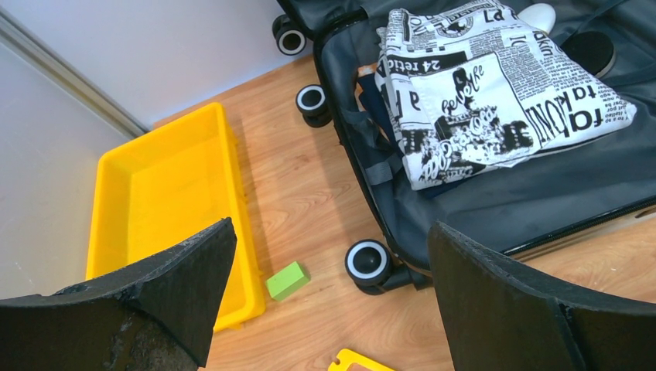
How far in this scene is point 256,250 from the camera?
483mm

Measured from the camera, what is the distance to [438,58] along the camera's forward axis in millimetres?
428

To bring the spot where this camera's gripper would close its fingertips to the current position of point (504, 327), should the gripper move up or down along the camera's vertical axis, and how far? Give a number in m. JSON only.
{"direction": "down", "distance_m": 0.018}

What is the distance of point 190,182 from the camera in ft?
1.901

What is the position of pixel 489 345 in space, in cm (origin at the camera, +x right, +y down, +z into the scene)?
(4.3, 4.3, 9.1)

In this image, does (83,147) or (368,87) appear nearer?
(368,87)

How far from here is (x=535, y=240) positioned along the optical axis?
27.8 cm

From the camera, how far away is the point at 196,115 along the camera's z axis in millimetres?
572

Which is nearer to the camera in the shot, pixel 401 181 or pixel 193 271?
pixel 193 271

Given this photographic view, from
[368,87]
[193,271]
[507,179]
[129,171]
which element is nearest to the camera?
[193,271]

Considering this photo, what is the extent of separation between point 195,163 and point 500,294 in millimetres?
592

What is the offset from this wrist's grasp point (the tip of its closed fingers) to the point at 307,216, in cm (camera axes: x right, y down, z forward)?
(-3.7, 2.3, 33.8)

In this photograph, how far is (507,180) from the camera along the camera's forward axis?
405 mm

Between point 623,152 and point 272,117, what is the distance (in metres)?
0.505

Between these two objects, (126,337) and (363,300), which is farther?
(363,300)

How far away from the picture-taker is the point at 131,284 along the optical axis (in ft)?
0.252

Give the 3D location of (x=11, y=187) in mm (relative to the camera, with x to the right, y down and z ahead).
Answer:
(-423, -1, 432)

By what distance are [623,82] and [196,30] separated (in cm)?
63.5

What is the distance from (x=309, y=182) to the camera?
1.684 feet

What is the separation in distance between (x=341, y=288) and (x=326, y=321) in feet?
0.143

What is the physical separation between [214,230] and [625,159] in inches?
18.17

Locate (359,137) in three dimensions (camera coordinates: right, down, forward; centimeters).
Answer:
(3.5, -7.1, 46.2)

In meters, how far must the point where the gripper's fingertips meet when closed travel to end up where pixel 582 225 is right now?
0.243

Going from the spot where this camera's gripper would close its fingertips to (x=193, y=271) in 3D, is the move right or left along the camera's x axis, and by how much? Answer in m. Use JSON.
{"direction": "left", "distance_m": 0.042}

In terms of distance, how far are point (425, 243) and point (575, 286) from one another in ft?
0.943

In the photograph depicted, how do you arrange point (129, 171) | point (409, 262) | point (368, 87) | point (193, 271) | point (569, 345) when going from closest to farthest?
1. point (569, 345)
2. point (193, 271)
3. point (409, 262)
4. point (368, 87)
5. point (129, 171)

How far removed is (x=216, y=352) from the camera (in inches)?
16.90
